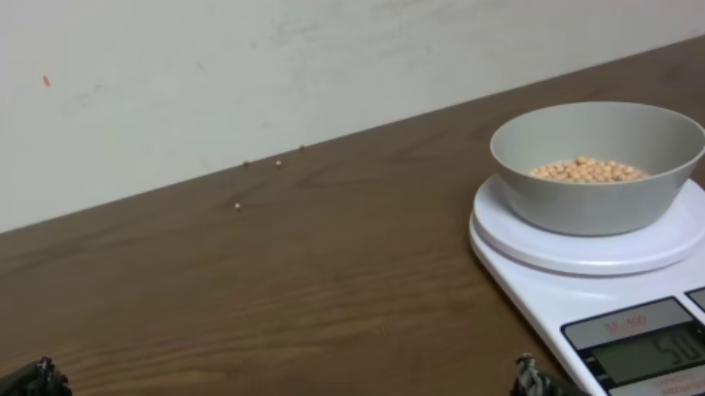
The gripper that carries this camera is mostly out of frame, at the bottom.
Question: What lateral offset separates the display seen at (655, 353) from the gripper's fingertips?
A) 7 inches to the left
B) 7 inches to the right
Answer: B

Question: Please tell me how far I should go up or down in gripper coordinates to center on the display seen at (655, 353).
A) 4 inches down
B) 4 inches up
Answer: A

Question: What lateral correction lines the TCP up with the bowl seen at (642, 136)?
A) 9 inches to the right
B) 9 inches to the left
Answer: A

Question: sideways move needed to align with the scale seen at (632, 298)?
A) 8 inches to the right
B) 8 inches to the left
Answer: A

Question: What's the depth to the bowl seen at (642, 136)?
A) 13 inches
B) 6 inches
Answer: A

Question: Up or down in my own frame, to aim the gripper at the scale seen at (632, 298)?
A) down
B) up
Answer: A

